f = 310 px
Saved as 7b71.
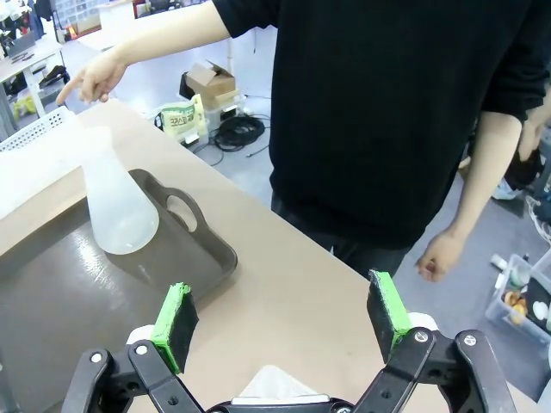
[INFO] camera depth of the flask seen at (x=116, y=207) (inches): 14.6
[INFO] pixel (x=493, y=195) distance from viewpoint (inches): 63.9
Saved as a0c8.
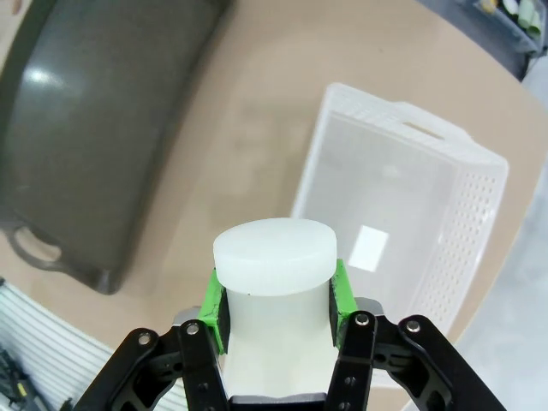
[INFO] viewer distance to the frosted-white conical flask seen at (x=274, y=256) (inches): 4.6
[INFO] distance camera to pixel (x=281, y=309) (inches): 4.7
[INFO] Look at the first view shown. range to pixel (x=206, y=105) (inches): 83.0
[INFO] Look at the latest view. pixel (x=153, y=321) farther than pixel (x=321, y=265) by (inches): 9.8
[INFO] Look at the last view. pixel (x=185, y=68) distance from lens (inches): 11.9
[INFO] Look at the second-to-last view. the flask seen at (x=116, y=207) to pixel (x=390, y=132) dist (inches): 14.6
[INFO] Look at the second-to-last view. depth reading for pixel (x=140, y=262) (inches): 15.9
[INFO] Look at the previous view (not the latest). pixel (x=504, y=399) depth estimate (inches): 2.4
